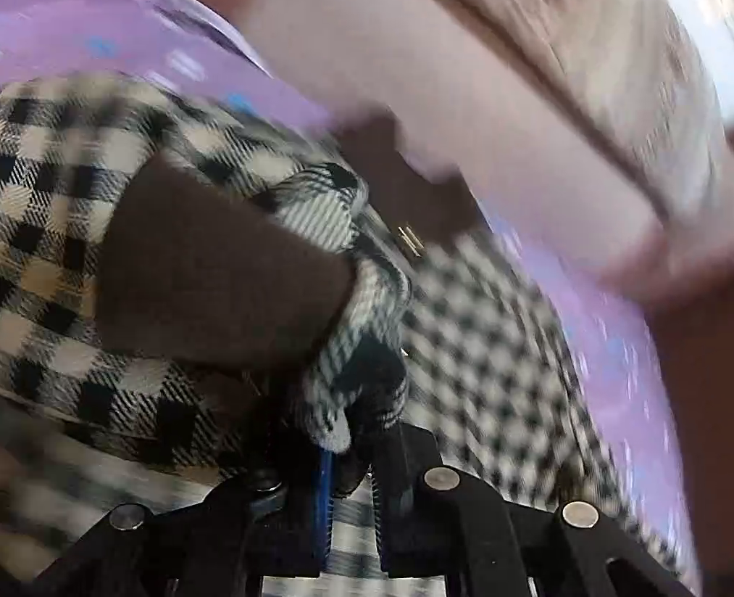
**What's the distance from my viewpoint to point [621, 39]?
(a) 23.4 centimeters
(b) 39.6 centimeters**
(b)

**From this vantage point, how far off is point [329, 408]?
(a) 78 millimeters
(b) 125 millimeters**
(a)

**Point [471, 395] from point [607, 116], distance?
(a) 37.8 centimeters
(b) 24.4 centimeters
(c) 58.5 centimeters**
(a)

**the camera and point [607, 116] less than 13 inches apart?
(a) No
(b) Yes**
(a)

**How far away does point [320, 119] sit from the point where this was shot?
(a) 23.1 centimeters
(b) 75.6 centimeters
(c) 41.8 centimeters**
(c)

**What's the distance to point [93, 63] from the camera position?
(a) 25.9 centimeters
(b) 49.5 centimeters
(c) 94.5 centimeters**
(a)

